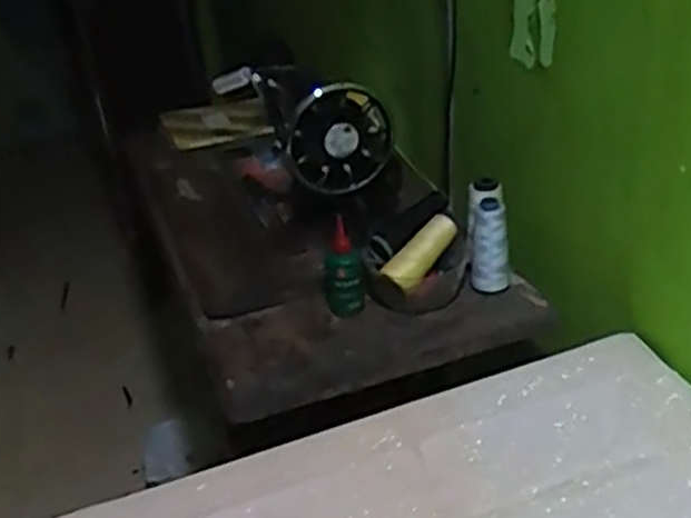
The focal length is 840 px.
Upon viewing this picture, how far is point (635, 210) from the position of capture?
830 millimetres

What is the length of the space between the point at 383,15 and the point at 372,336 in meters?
0.50

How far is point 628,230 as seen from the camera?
849 millimetres

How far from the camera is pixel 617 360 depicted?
32.72 inches

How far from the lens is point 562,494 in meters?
0.69

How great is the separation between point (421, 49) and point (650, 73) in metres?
0.49

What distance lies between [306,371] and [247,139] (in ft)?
1.90

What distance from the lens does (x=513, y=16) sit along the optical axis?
0.92 meters

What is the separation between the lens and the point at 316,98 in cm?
93.8

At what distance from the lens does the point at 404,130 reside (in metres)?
1.21

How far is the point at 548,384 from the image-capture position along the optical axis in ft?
2.67

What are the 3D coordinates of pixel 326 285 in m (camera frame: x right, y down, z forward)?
(-0.021, 0.029, 0.949)

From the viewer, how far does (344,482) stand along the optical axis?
28.84 inches

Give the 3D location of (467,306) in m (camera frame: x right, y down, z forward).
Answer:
(0.138, 0.053, 0.947)

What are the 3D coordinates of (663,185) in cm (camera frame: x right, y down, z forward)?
(30.2, -7.0, 78.7)

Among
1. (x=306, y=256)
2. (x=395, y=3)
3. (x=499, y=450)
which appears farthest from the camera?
(x=395, y=3)

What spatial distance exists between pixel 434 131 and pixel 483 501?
23.57 inches

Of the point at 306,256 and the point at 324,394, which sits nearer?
the point at 324,394

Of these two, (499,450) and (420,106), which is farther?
(420,106)

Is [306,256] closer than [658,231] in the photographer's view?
No

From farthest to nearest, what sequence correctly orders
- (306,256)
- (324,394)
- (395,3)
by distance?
(395,3), (306,256), (324,394)

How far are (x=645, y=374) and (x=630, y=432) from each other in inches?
3.50

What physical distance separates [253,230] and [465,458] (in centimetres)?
52.6
